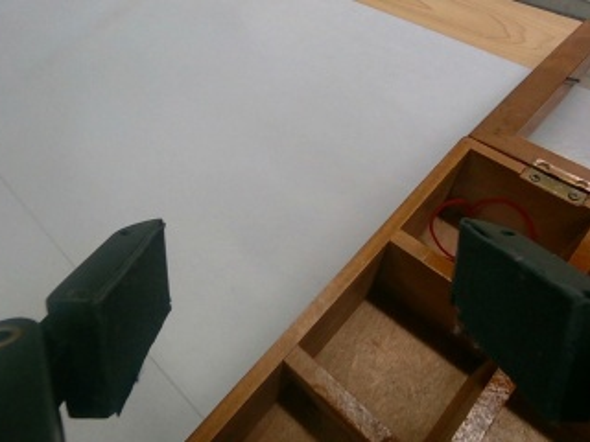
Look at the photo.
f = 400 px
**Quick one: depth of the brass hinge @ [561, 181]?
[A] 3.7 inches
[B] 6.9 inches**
B

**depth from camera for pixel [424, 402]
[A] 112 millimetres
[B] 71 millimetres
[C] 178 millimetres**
C

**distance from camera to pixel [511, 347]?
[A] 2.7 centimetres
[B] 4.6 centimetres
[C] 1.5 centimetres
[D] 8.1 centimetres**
D

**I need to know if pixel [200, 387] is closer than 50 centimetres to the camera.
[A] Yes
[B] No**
A

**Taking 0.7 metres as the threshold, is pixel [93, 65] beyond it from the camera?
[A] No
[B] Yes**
A

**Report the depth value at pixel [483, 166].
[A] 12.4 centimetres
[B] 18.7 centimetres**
B

